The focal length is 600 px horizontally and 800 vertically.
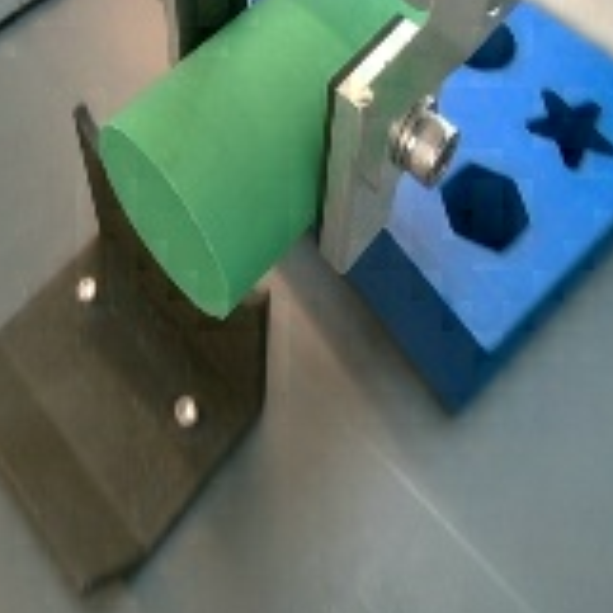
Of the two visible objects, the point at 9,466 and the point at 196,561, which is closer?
the point at 9,466

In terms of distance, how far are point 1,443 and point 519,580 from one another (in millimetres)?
227

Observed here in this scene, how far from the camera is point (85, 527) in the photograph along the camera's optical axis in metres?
0.239

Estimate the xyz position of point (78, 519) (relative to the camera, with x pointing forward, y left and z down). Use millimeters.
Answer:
(239, 94, 66)

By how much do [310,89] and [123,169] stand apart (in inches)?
1.73

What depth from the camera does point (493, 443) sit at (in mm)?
299

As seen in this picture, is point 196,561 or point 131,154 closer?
point 131,154

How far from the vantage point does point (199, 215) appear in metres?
0.118

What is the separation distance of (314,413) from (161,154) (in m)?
0.191

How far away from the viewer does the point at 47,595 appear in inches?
9.79

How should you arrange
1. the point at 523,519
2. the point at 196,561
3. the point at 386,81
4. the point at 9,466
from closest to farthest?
the point at 386,81, the point at 9,466, the point at 196,561, the point at 523,519

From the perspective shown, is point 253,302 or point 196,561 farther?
point 196,561

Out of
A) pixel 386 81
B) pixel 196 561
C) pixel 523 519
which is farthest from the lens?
pixel 523 519

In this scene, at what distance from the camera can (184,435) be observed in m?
0.278

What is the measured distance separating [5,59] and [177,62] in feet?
1.007

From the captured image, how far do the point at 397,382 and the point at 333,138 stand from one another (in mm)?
198

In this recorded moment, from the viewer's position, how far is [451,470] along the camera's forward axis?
0.291 meters

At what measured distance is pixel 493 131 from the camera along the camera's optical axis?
318 mm

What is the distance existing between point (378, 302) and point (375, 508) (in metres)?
0.079

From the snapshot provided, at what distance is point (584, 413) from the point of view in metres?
0.311

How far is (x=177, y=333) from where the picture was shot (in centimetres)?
30.0

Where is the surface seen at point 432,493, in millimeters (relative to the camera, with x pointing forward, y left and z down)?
(286, -58, 65)

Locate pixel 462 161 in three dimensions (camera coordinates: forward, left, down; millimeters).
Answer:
(308, -78, -55)
